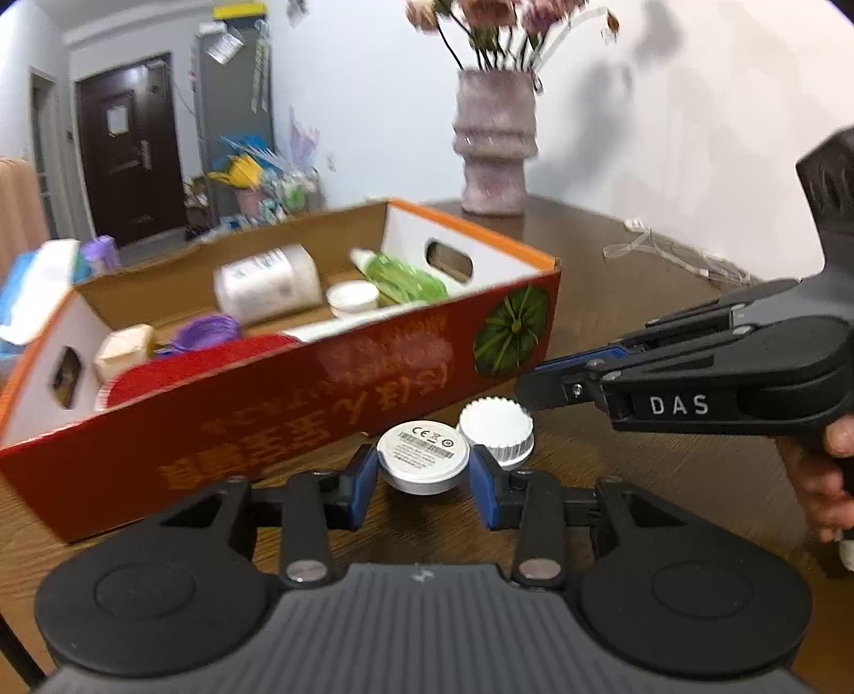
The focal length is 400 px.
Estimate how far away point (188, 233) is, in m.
3.485
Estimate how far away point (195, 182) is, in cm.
334.0
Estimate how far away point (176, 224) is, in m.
3.742
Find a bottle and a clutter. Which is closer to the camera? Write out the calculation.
Bottle: at (398, 280), depth: about 31.6 cm
Clutter: at (422, 456), depth: about 15.7 cm
Compare the depths: 15.7 < 31.6
Closer: clutter
